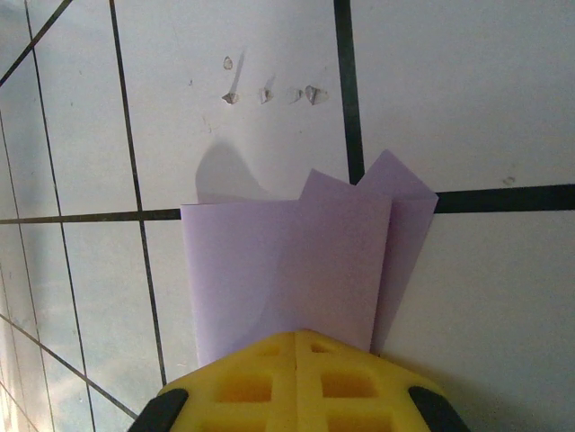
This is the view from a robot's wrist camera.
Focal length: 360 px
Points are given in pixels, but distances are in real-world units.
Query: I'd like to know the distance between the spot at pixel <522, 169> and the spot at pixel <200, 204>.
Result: It comes to 8.3 centimeters.
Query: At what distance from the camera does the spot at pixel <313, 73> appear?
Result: Around 8.1 centimeters.
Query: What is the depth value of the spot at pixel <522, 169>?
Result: Its depth is about 5.7 centimeters.
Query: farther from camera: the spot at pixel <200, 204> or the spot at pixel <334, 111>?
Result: The spot at pixel <200, 204> is deeper.
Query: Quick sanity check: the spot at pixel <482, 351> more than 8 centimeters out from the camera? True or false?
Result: False
